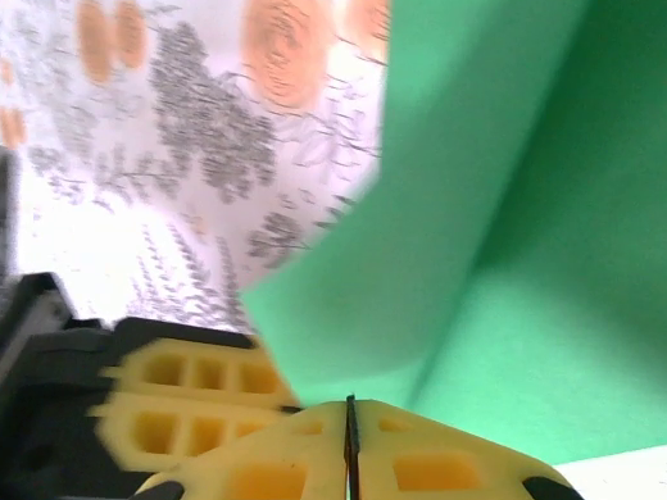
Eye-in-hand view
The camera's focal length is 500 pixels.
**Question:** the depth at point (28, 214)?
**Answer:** roughly 41.4 cm

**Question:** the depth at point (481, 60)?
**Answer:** roughly 10.3 cm

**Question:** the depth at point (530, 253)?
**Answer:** roughly 10.5 cm

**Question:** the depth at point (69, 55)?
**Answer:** roughly 27.0 cm

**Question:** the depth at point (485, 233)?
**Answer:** roughly 11.2 cm

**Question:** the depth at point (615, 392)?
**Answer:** roughly 10.0 cm

